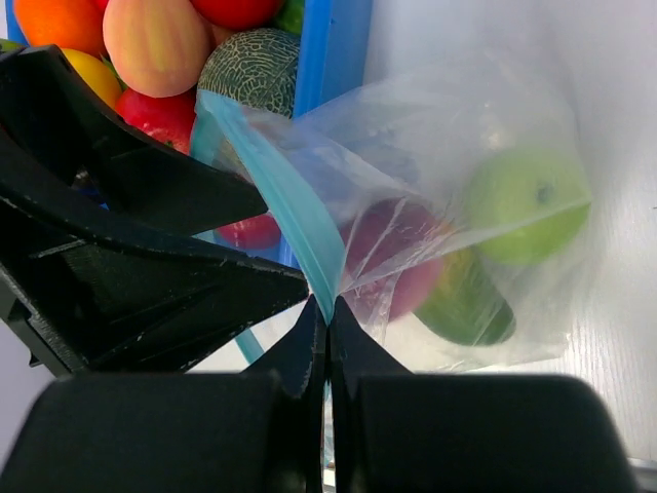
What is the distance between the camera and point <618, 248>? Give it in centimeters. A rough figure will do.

28 cm

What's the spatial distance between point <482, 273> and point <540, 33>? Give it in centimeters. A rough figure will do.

18 cm

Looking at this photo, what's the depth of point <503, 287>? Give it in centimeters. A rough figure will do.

31 cm

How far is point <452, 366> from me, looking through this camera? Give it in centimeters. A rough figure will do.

34 cm

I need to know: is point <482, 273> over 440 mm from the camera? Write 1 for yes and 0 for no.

0

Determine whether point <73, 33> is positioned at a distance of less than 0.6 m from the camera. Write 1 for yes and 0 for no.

1

